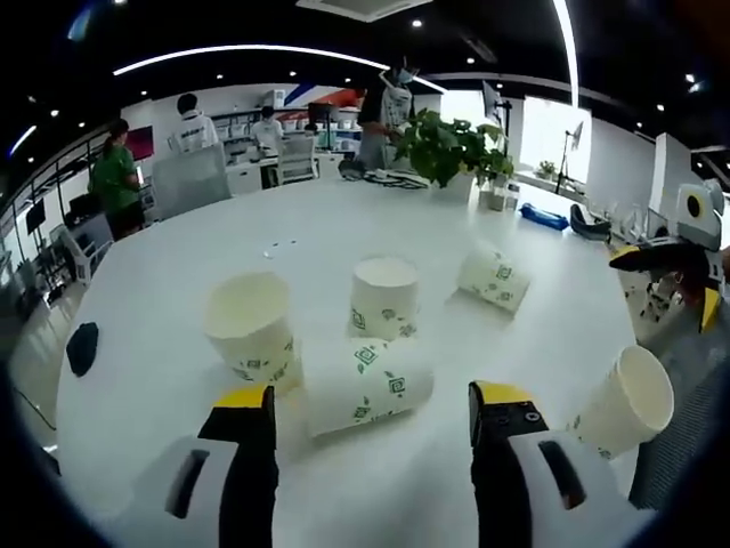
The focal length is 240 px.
From the viewpoint of this photo, the upright cup at (251, 328) is 13 cm away.
The direct distance between the white round table at (170, 264) and the point at (368, 216) works out to 46 cm.
Of the white round table at (170, 264) and the tipped cup at (373, 387), the shallower in depth is the tipped cup.
In camera coordinates, the point at (415, 391) has a depth of 14 cm.
The depth at the point at (237, 174) is 219 cm.
Straight-line distance, the tipped cup at (373, 387) to the upright cup at (251, 328): 8 cm.
